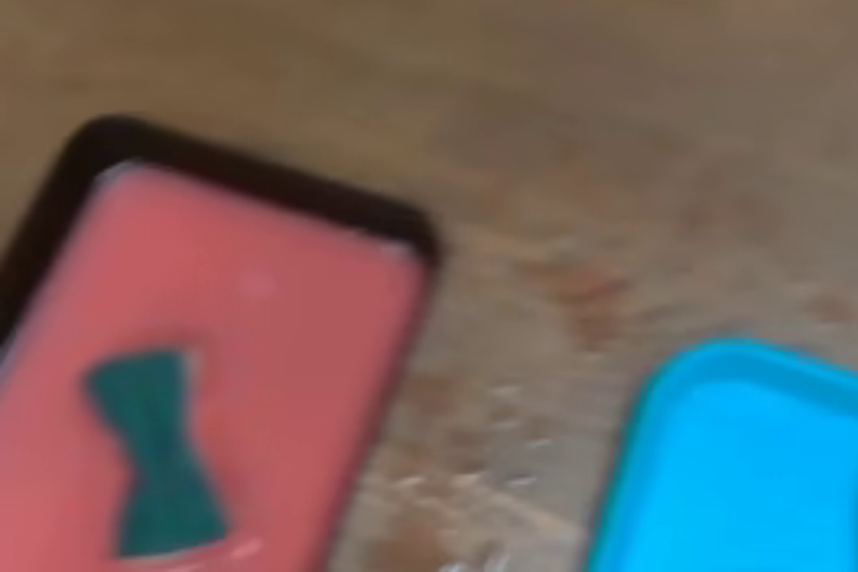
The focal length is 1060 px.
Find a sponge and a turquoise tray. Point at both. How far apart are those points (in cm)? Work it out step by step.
Sponge: pixel (141, 381), depth ~ 47.8 cm
Turquoise tray: pixel (755, 414), depth ~ 48.8 cm
Difference across the image ~ 28.1 cm
Depth difference = 48.8 - 47.8 = 1.0 cm
Straight-line distance = sqrt(difference across the image**2 + depth difference**2) = sqrt(28.1**2 + 1.0**2) = 28.1 cm
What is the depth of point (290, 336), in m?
0.49
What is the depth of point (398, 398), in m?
0.49
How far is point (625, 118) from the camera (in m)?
0.55
